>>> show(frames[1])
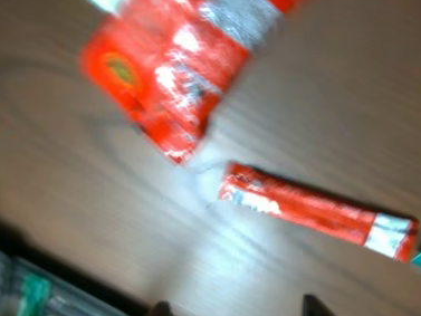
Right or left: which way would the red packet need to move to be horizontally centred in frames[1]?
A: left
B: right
A
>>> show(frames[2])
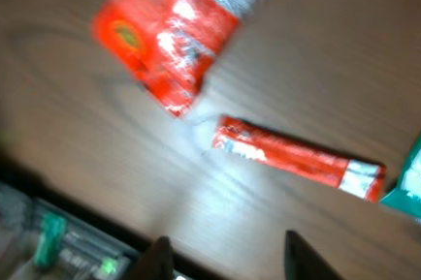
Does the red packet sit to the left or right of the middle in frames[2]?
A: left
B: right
B
